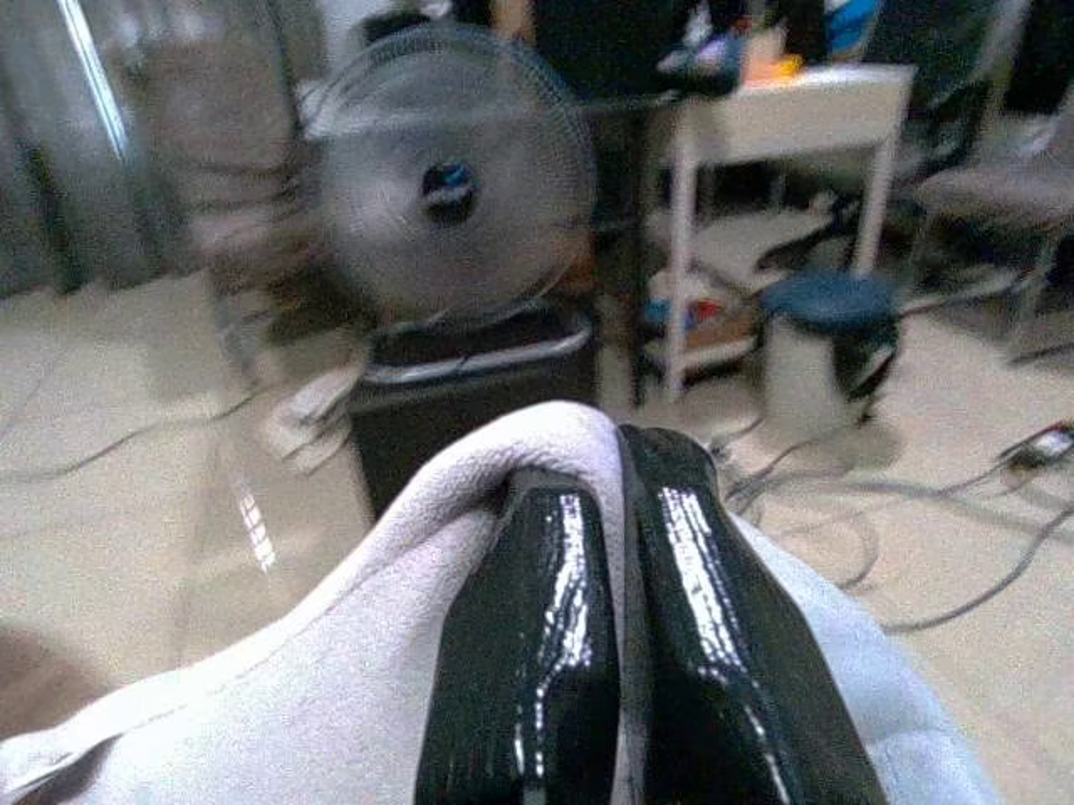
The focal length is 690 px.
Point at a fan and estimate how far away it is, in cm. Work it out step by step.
Position in the image: (460, 175)
Edge pixels: (323, 202), (588, 141)
Size in pixels = sqrt((588 - 323)^2 + (202 - 141)^2) = 272 px
Real size: about 41.9 cm
Depth = focal length * real size / size in pixels = 690 * 41.9 / 272 = 106.3 cm
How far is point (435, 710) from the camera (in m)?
0.06
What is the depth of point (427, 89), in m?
1.02
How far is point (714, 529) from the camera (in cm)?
7.1
